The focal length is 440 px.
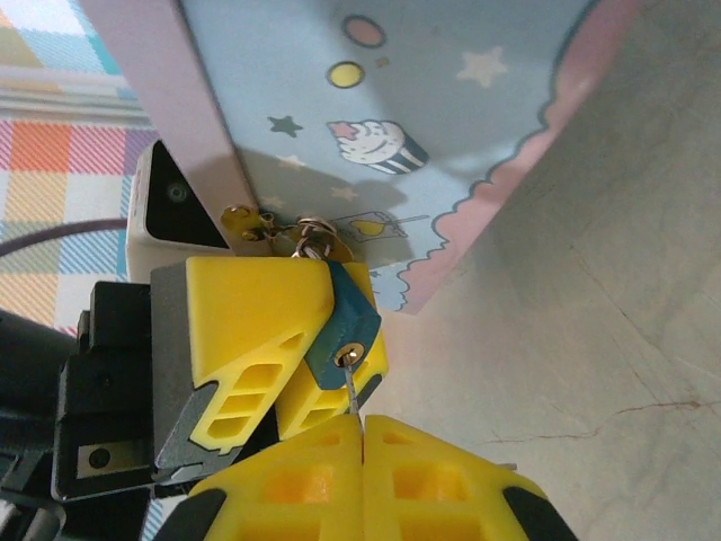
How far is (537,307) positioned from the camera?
164 millimetres

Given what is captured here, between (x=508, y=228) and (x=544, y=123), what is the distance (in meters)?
0.115

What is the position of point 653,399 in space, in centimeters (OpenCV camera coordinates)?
(7.8, 3.3, 11.5)

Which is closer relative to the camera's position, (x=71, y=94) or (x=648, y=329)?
(x=648, y=329)

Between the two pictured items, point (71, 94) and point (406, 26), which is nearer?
point (406, 26)

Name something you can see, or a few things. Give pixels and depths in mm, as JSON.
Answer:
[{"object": "padlock", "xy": [338, 326], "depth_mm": 104}, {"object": "key", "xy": [350, 392], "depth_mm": 112}, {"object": "tin", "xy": [451, 112], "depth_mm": 74}]

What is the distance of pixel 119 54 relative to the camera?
69 millimetres

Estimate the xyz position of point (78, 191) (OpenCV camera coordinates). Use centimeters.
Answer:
(-47.1, -13.8, 74.6)

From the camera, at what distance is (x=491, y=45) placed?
6.1 centimetres

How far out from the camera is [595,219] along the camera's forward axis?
0.446ft

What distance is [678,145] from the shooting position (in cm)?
10.8

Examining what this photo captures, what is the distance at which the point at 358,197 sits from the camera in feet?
0.334

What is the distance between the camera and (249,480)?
67mm

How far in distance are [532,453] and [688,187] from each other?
10.9cm

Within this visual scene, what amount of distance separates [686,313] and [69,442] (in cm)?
17.6

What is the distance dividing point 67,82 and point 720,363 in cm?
89.2

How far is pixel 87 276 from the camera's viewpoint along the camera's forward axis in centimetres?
72.4

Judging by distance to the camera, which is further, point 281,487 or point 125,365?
point 125,365
